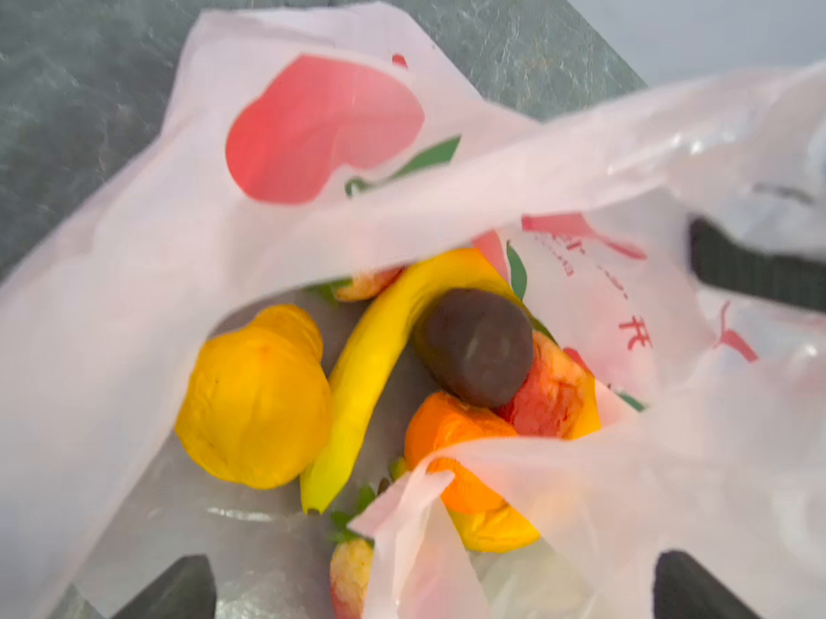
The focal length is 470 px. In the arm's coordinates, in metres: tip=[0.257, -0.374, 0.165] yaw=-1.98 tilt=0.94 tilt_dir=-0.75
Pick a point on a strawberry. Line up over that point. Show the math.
Strawberry: at (352, 585)
Going straight down, the gripper lands at: (292, 552)
Error right in the picture ≈ 0.021 m
Error up in the picture ≈ -0.011 m
Picture right, in the arm's axes = (cos(yaw), sin(yaw)) = (cos(-1.98), sin(-1.98)) = (-0.398, -0.917)
Picture up, in the arm's axes = (-sin(yaw), cos(yaw)) = (0.917, -0.398)
Move = error right × picture right + error up × picture up = 0.021 × (-0.398, -0.917) + (-0.011) × (0.917, -0.398) = (-0.018, -0.015) m
New position = tip + move = (0.257, -0.374) + (-0.018, -0.015) = (0.239, -0.389) m
Distance to move = √((-0.018)² + (-0.015)²) = 0.023 m
Lined up before the move (within 0.02 m)? 0.023 ≥ 0.02, so no
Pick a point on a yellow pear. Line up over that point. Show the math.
Yellow pear: at (255, 399)
Going straight down, the gripper lands at: (292, 552)
Error right in the picture ≈ -0.030 m
Error up in the picture ≈ 0.049 m
Picture right, in the arm's axes = (cos(yaw), sin(yaw)) = (cos(-1.98), sin(-1.98)) = (-0.398, -0.917)
Picture up, in the arm's axes = (-sin(yaw), cos(yaw)) = (0.917, -0.398)
Move = error right × picture right + error up × picture up = -0.030 × (-0.398, -0.917) + 0.049 × (0.917, -0.398) = (0.057, 0.008) m
New position = tip + move = (0.257, -0.374) + (0.057, 0.008) = (0.314, -0.366) m
Distance to move = √(0.057² + 0.008²) = 0.058 m
Lined up before the move (within 0.02 m)? 0.058 ≥ 0.02, so no
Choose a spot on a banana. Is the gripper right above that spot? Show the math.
Banana: at (376, 355)
Going straight down, the gripper lands at: (292, 552)
Error right in the picture ≈ 0.025 m
Error up in the picture ≈ 0.081 m
Picture right, in the arm's axes = (cos(yaw), sin(yaw)) = (cos(-1.98), sin(-1.98)) = (-0.398, -0.917)
Picture up, in the arm's axes = (-sin(yaw), cos(yaw)) = (0.917, -0.398)
Move = error right × picture right + error up × picture up = 0.025 × (-0.398, -0.917) + 0.081 × (0.917, -0.398) = (0.064, -0.055) m
New position = tip + move = (0.257, -0.374) + (0.064, -0.055) = (0.321, -0.429) m
Distance to move = √(0.064² + (-0.055)²) = 0.084 m
Lined up (within 0.02 m)? 0.084 ≥ 0.02, so no
